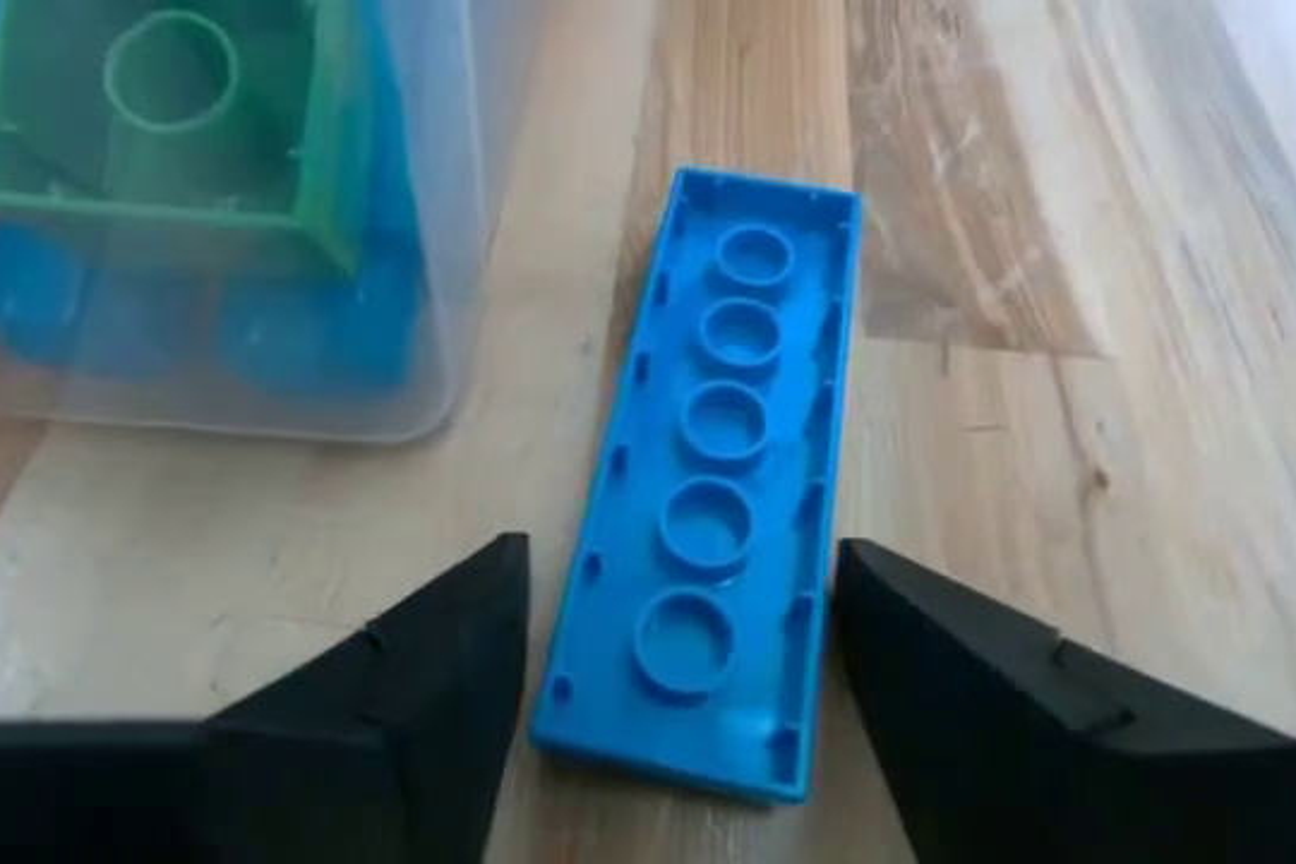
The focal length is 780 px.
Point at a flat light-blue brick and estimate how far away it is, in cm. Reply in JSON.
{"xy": [721, 457], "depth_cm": 10.0}
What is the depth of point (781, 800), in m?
0.086
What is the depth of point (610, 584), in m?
0.095
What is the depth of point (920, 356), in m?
0.123
